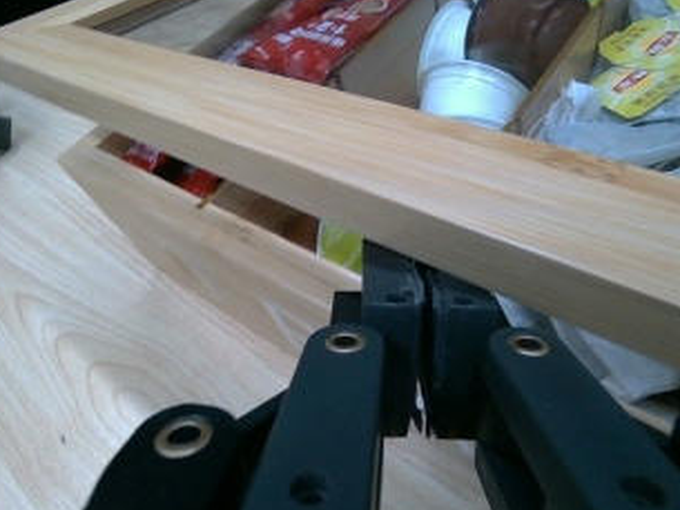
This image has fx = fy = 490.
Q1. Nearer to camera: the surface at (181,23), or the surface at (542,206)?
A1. the surface at (542,206)

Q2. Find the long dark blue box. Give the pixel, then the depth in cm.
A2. no long dark blue box in this image

